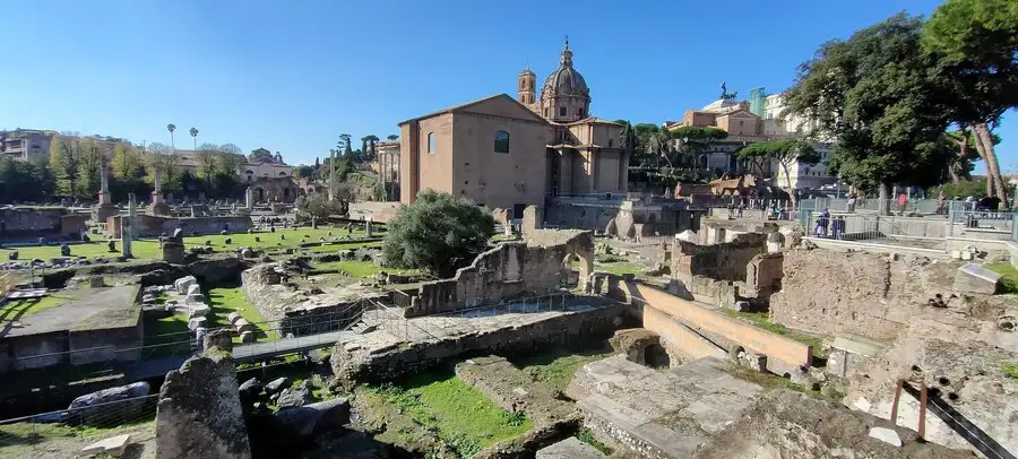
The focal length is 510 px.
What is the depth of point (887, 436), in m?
4.016
